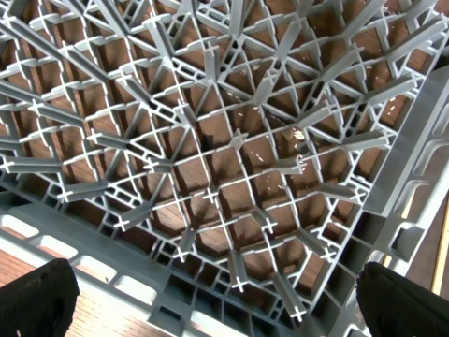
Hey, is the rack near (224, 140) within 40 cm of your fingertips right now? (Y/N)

Y.

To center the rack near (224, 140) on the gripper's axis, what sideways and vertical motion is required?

Right: 0.8 cm, down: 4.7 cm.

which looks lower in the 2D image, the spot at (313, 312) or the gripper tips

The spot at (313, 312).

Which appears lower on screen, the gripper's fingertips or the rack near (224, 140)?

The gripper's fingertips.

